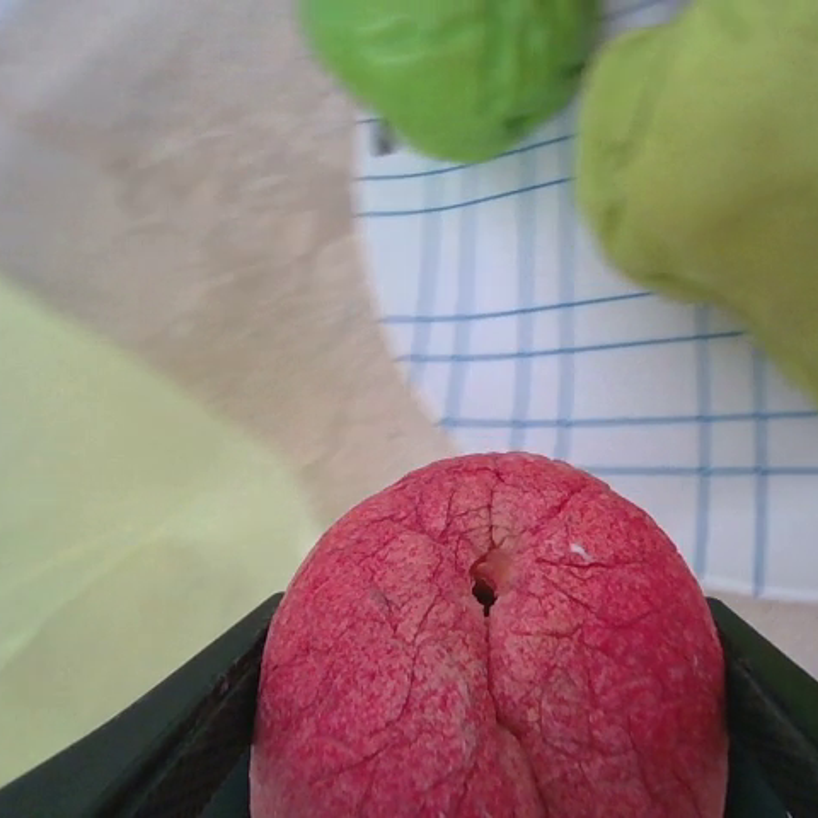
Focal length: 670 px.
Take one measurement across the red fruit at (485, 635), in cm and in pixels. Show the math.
Physical span: about 5.2 cm
Edge pixels: (268, 635), (716, 635)
Span in pixels = 716 - 268 = 448 px
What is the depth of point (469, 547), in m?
0.079
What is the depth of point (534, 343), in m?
0.183
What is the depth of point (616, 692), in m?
0.067
